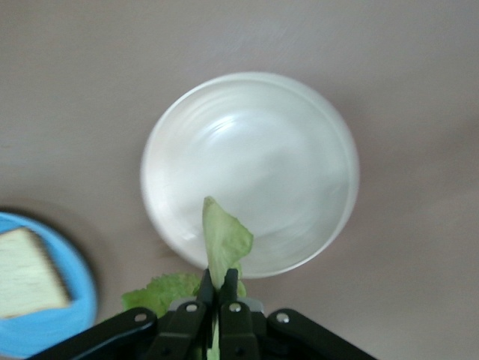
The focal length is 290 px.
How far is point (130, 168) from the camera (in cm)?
30.2
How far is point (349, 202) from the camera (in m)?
0.278
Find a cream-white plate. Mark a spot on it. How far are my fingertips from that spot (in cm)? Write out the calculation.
Where the fingertips would meet: pixel (222, 286), depth ≈ 16.4 cm
Cream-white plate: pixel (253, 140), depth ≈ 28.0 cm
Ahead = object depth - fingertip depth = 28.0 - 16.4 = 11.6 cm
Right of the fingertips ≈ 2.2 cm
Down from the fingertips ≈ -9.9 cm
Straight-line distance = √(ahead² + right² + down²) = √(11.6² + 2.2² + (-9.9)²) = 15.4 cm
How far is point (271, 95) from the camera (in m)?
0.259
